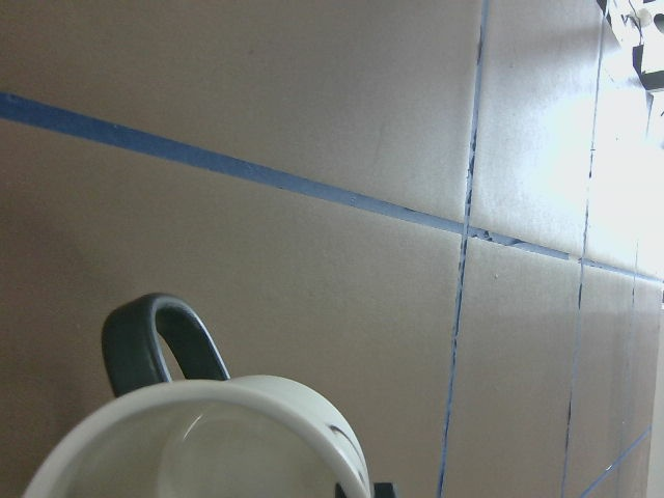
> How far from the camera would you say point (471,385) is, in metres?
Around 0.48 metres.
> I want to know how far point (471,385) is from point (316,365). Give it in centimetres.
Around 23 centimetres.
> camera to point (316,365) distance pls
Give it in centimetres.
Around 32 centimetres.
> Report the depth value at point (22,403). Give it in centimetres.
Around 19 centimetres.
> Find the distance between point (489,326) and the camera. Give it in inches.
Around 20 inches.
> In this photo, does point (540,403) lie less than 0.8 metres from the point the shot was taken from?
Yes.
